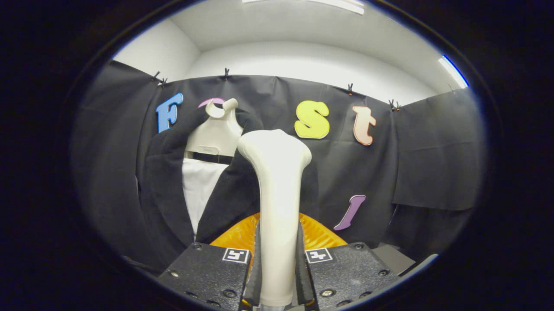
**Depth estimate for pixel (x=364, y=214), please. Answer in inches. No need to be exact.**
Roughly 28 inches.

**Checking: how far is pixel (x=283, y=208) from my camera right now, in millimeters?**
Roughly 106 millimeters.

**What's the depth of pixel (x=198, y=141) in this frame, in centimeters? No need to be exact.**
Roughly 24 centimeters.

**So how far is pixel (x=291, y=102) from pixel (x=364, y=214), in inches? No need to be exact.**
Roughly 35 inches.

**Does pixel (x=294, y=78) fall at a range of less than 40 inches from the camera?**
Yes.

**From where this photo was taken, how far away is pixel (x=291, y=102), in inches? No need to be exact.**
Roughly 28 inches.

